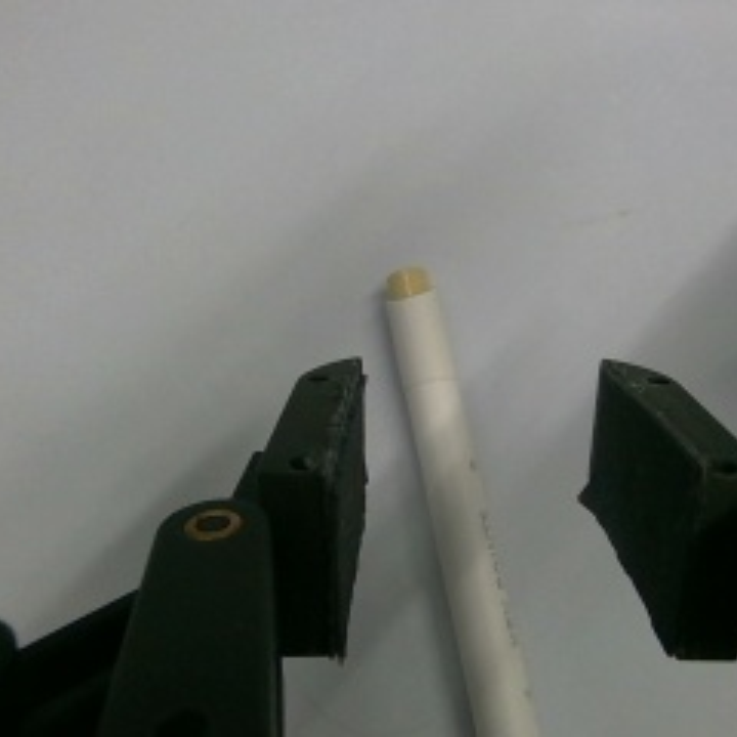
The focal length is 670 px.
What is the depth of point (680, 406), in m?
0.086
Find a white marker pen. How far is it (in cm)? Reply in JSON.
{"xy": [449, 462], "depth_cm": 15.1}
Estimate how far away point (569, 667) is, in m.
0.147
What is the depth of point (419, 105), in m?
0.186
